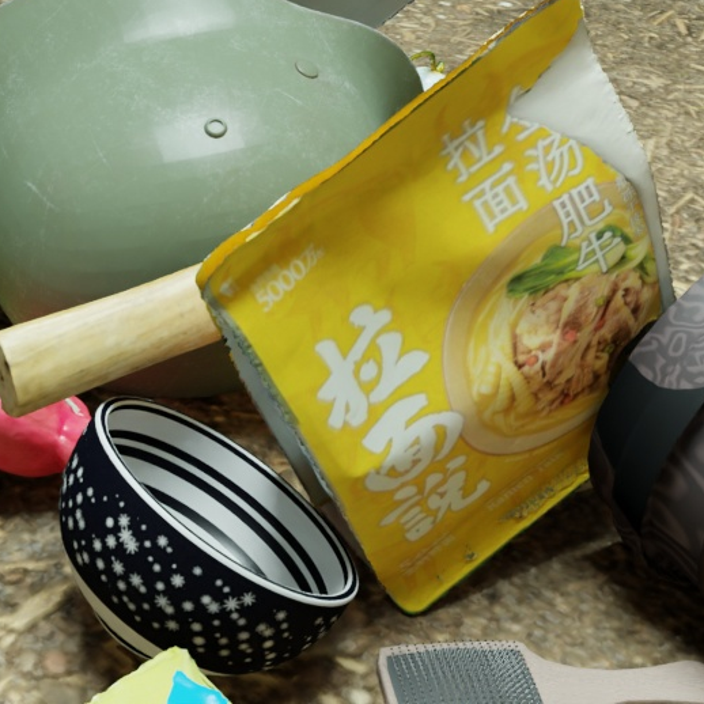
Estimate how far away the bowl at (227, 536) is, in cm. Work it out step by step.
Endpoints: (76, 442), (328, 630)
Physical size: about 12.2 cm
Size in pixels = sqrt((328 - 76)^2 + (630 - 442)^2) = 314 px
Focal length: about 1250 px
Depth = focal length * physical size / size in pixels = 1250 * 12.2 / 314 = 48.6 cm
